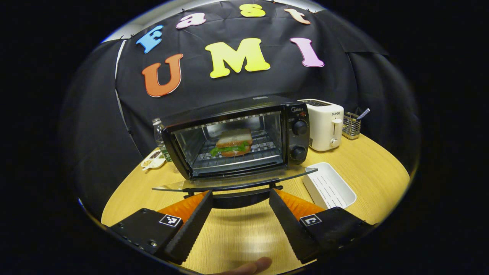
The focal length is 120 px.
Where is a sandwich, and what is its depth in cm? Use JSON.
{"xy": [233, 143], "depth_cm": 32.9}
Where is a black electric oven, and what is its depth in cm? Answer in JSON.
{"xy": [294, 126], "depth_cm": 24.1}
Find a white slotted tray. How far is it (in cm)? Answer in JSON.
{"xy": [331, 185], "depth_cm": 20.2}
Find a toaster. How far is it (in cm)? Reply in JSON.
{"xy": [325, 124], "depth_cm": 28.8}
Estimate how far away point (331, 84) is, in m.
0.570
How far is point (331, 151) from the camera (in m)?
0.331
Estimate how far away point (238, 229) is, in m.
0.175
